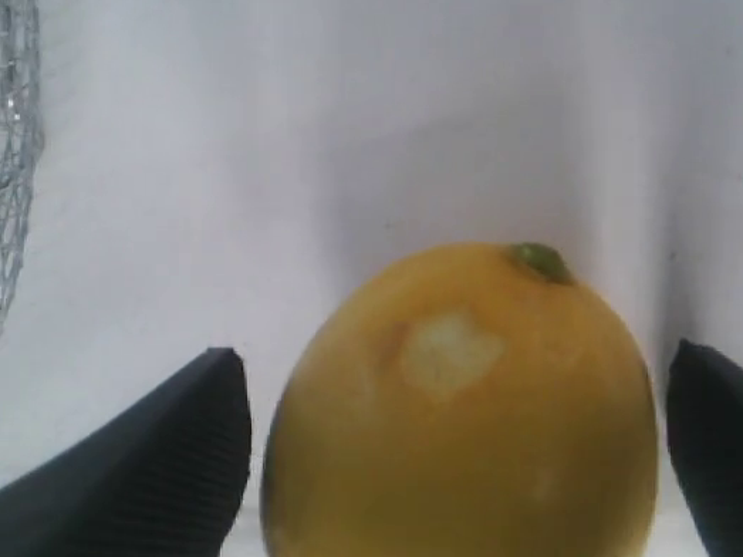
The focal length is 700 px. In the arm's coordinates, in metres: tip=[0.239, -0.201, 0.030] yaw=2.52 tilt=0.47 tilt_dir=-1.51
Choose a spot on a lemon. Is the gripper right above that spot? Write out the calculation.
Lemon: pixel (459, 426)
Where the gripper would land: (459, 396)
Gap right in the picture ≈ 0.010 m
Gap up in the picture ≈ 0.006 m (measured in the arm's xy plane; from this camera angle, the point appears below the landing spot)
Picture right, in the arm's axes = (cos(yaw), sin(yaw)) = (cos(2.52), sin(2.52)) = (-0.813, 0.582)
Picture up, in the arm's axes = (-sin(yaw), cos(yaw)) = (-0.582, -0.813)
Move = gap right · picture right + gap up · picture up = 0.010 · (-0.813, 0.582) + 0.006 · (-0.582, -0.813) = (-0.012, 0.001) m
New position = tip + move = (0.239, -0.201) + (-0.012, 0.001) = (0.227, -0.200) m
Distance to move = √((-0.012)² + 0.001²) = 0.012 m
Lined up (within 0.02 m)? 0.012 < 0.02, so yes
